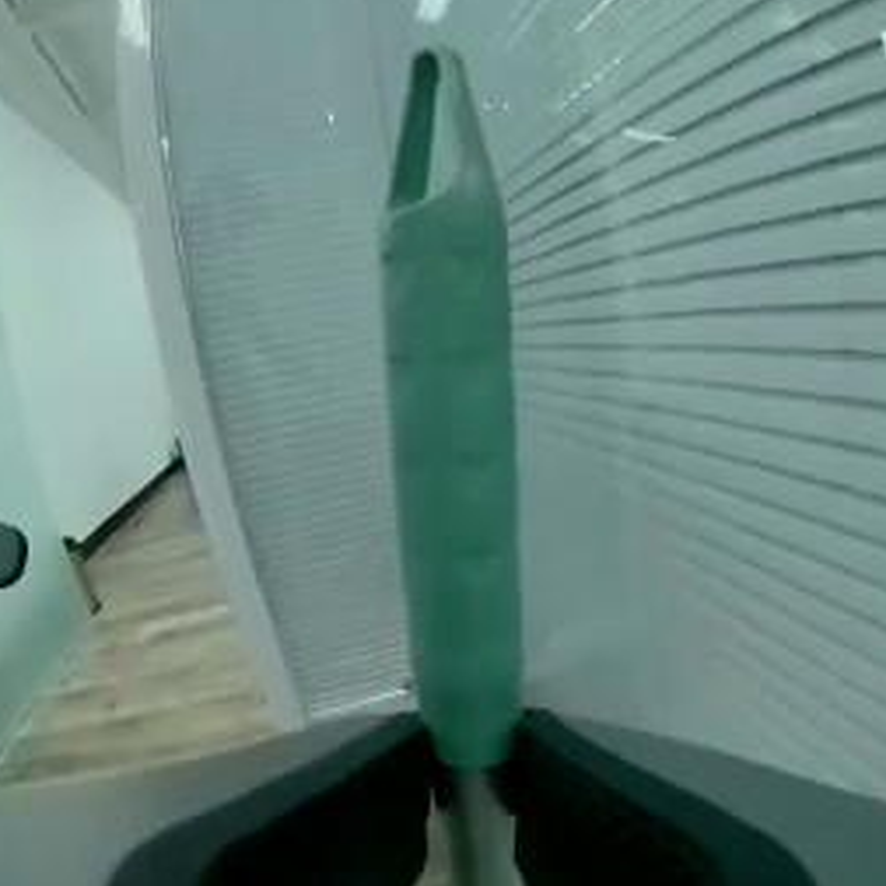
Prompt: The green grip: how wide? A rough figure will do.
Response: about 2cm

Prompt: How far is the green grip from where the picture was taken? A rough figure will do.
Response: about 9cm

